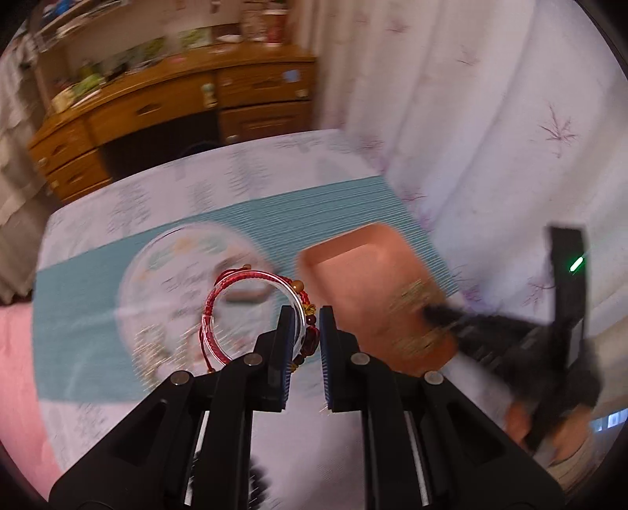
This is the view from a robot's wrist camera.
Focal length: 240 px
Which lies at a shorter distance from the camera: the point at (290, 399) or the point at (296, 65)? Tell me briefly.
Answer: Going with the point at (290, 399).
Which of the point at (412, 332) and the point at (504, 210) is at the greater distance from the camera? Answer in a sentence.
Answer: The point at (504, 210) is the more distant one.
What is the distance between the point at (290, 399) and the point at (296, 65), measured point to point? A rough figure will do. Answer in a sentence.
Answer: It's about 36 inches.
